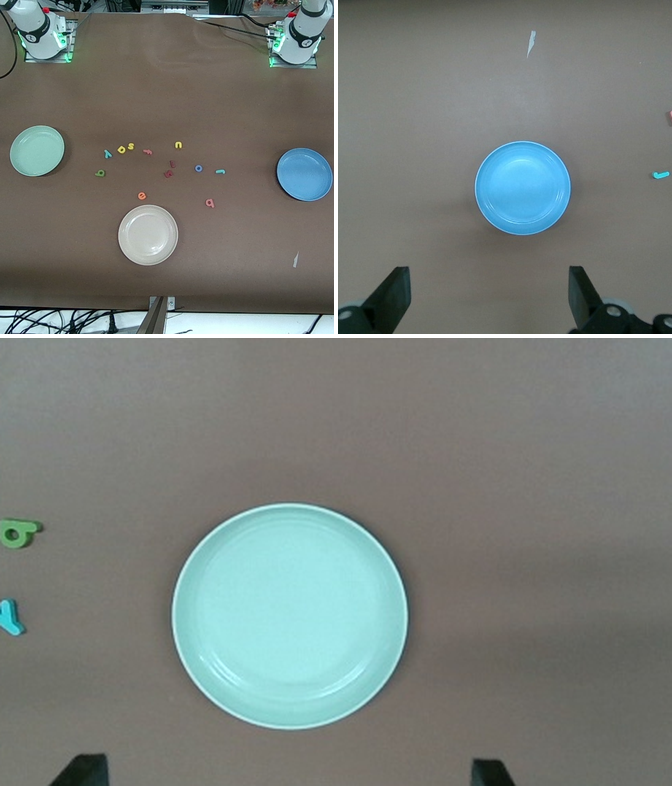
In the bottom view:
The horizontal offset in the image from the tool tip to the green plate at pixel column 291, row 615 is 1.0 in left.
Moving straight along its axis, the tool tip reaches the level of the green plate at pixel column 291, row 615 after 14.7 in.
